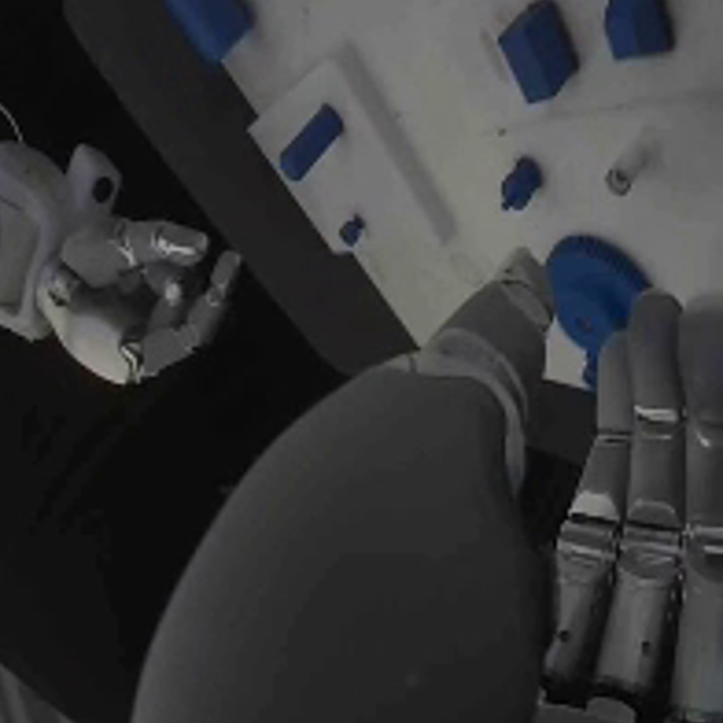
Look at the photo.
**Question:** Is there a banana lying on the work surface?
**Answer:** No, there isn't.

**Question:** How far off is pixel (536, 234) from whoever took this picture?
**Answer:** About 22.0 cm

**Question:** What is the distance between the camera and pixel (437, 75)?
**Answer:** About 20.3 cm

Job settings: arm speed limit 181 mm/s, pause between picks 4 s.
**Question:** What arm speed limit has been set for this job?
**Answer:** The arm speed limit is set to 181 mm/s.

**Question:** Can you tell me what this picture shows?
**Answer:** A grey robotic hand reaches over a pale work surface scattered with blue parts, while another robotic hand sits off to the left against a dark background.

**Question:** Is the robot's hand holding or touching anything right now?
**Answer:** The hand is at a blue gear-like wheel, with its thumb and fingers on either side of it.

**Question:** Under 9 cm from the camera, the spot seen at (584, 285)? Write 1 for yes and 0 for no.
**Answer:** 0

